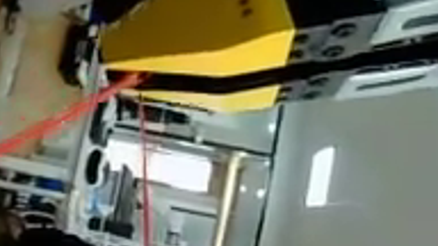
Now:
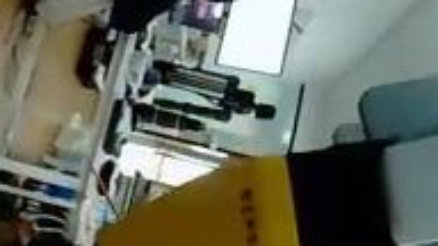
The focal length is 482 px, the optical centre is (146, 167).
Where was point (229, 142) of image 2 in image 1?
[214, 134]
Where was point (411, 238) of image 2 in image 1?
out of view
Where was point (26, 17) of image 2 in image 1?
[7, 13]
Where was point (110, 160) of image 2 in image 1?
[97, 149]
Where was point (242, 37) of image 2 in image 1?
hidden
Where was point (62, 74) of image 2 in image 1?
[45, 71]
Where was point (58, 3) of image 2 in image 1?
out of view
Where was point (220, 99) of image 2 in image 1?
hidden
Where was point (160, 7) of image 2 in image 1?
out of view
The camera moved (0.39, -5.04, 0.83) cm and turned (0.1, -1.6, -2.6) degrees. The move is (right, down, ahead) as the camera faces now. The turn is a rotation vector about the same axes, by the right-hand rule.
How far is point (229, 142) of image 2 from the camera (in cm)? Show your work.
In image 1: (214, 134)
Lens distortion: small
Without the rotation = (214, 134) rotated by (-0.1, 1.6, 2.6) degrees = (229, 138)
Disparity in y = 138 - 142 = -4 px, too small to triangulate
Estimated depth ~ 580.9 cm
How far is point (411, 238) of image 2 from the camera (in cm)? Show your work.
In image 1: out of view, so can't triangulate
Estimated depth ~ 8.1 cm
